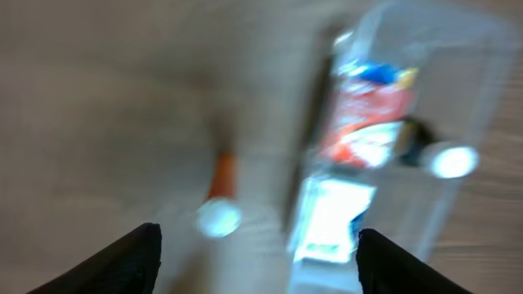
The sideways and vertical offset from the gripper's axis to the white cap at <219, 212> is 3.0 cm to the left and 7.8 cm down.
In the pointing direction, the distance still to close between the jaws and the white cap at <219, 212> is 10.4 cm.
